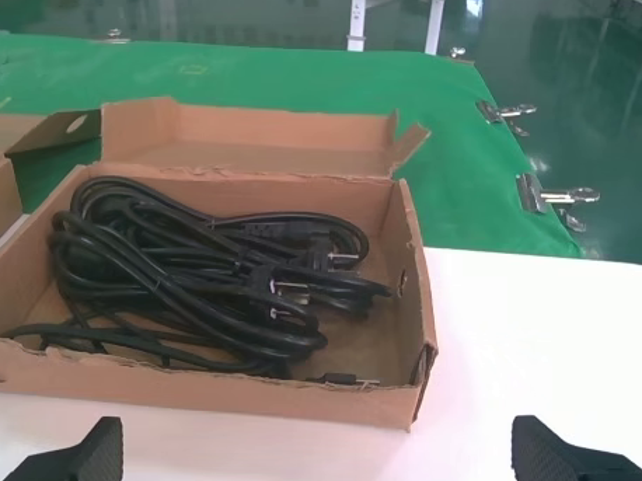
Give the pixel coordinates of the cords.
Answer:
(201,267)

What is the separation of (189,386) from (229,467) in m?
0.042

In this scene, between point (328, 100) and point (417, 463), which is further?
point (328, 100)

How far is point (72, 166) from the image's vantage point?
51.1 cm

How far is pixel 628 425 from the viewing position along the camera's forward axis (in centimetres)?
29.3

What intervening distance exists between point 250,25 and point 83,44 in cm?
263.7

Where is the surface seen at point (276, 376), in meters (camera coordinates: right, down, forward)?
(-0.024, 0.073, 0.298)

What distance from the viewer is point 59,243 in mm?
342

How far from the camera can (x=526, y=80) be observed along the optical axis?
2822 mm

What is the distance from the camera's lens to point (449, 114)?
65.5 cm

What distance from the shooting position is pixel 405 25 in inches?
139.00

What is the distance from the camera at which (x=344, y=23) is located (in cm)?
343.4

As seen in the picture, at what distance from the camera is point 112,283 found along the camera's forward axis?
1.091 feet

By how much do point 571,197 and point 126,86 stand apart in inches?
21.56

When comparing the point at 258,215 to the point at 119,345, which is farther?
the point at 258,215

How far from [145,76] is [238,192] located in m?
0.422

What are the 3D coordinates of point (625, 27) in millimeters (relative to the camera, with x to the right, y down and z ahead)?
(2066, -1448, 3755)

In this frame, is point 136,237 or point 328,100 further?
point 328,100
